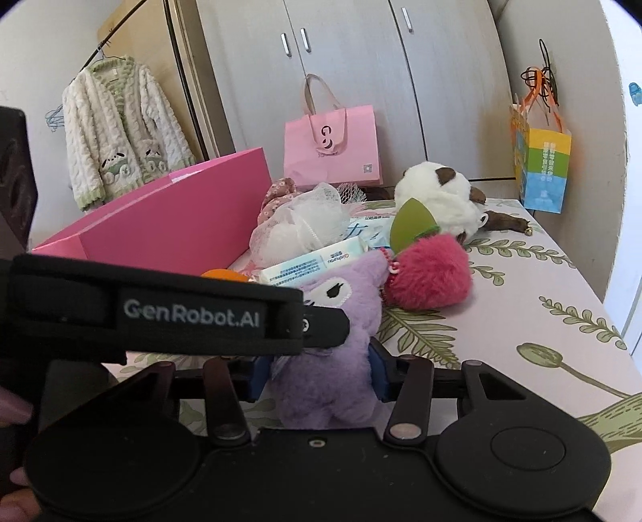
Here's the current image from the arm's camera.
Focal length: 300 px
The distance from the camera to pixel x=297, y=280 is 0.200 metres.
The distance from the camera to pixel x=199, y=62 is 1.016 metres.
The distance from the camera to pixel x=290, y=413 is 0.126 metres.
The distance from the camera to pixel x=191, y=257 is 0.269 metres.
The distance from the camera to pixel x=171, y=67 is 1.009 metres.
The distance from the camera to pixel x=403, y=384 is 0.079 metres.
